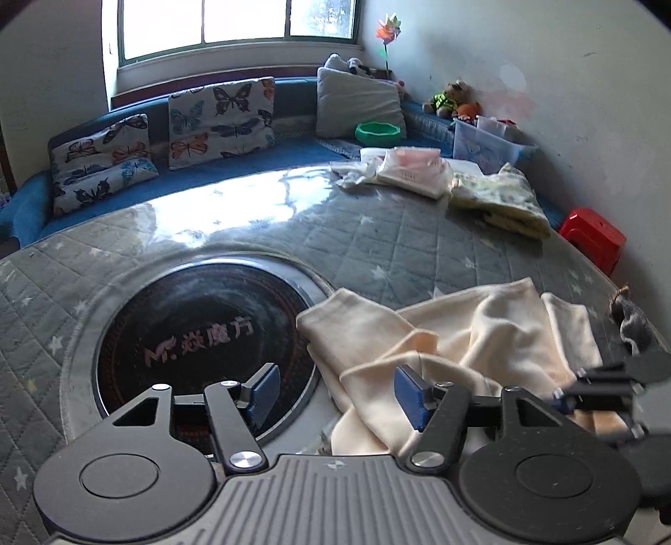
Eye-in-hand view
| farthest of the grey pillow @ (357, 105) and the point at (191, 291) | The grey pillow @ (357, 105). |
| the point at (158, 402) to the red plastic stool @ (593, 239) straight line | 1442 mm. |
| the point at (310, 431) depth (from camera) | 216 mm. |
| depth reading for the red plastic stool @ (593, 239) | 960 mm. |
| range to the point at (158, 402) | 81 mm. |
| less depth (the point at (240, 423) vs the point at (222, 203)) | The point at (240, 423). |
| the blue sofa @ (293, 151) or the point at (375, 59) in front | The blue sofa @ (293, 151). |
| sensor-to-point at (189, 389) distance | 233 mm. |
